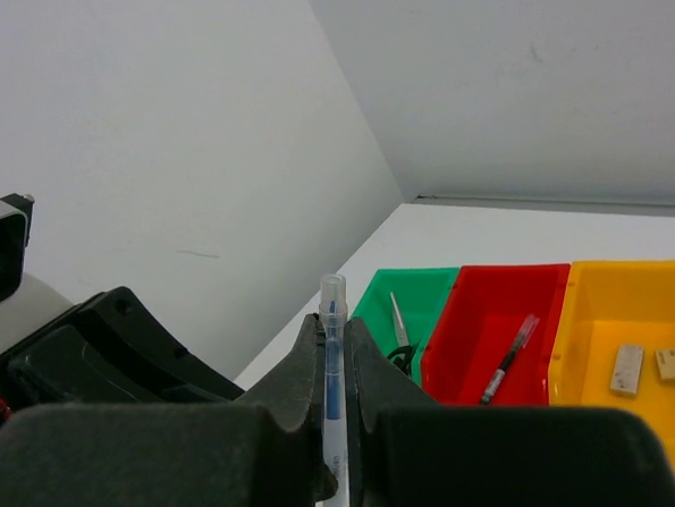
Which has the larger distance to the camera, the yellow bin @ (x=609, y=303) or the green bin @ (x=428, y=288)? green bin
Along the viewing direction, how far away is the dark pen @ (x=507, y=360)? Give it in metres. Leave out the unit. 0.478
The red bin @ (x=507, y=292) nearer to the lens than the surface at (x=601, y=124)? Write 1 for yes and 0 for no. 1
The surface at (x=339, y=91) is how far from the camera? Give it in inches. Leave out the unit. 34.3
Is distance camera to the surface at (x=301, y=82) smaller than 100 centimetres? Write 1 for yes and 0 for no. 1
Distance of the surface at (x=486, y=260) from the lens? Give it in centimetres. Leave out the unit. 64.1
